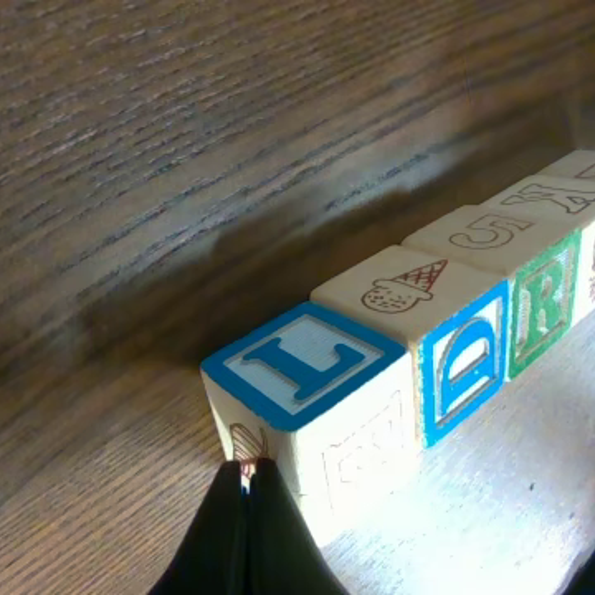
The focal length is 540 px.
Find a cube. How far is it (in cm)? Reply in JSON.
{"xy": [433, 303], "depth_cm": 10.8}
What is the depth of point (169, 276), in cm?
9.9
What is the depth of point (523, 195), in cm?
14.7
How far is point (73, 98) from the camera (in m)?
0.080
